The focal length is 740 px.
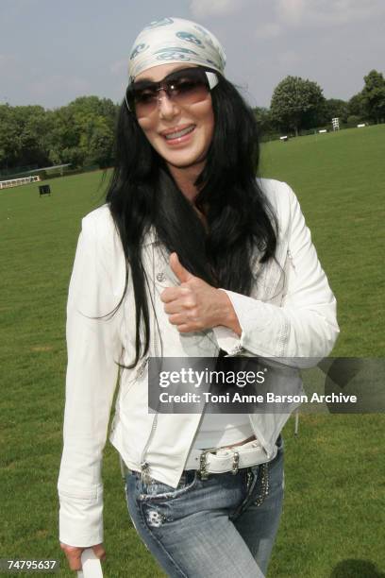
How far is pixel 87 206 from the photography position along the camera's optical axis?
92.6 feet

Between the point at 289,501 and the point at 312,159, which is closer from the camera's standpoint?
the point at 289,501

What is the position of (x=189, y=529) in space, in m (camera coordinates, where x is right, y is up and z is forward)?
(-0.01, -0.67, 2.06)

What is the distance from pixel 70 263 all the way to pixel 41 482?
33.2ft

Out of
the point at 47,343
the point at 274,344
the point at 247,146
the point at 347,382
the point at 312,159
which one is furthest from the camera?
the point at 312,159

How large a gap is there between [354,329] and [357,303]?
1.10 m

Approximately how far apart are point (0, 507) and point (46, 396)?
7.30ft

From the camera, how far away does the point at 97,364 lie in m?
2.11

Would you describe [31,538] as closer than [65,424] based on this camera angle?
No

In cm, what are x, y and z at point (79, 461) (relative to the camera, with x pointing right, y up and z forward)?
(-32, -49, 209)

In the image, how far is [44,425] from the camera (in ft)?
21.5

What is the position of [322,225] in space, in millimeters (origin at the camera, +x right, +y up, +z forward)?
(2719, 1335, 15547)

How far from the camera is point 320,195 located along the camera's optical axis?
68.3ft

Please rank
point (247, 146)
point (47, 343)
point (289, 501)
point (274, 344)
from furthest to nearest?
point (47, 343)
point (289, 501)
point (247, 146)
point (274, 344)

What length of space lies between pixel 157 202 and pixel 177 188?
0.32 feet

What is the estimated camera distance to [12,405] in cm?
714

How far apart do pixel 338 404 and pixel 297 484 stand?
1.66 metres

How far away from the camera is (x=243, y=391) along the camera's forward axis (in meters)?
2.16

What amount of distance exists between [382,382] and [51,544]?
11.0ft

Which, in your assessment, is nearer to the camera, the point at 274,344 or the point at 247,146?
the point at 274,344

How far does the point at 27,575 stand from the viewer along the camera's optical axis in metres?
4.38

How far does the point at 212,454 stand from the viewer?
2.07 metres

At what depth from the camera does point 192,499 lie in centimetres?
206
